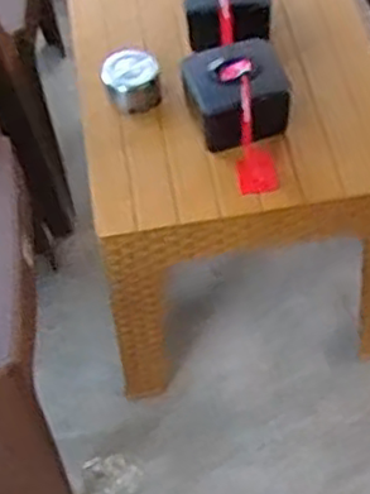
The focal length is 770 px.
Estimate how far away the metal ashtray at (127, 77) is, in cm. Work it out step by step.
Opposite edges: (130, 48), (130, 114)
Real span: about 9.5 cm
Apparent span = 114 - 48 = 66 px
Depth = focal length * real span / apparent span = 770 * 9.5 / 66 = 110.8 cm
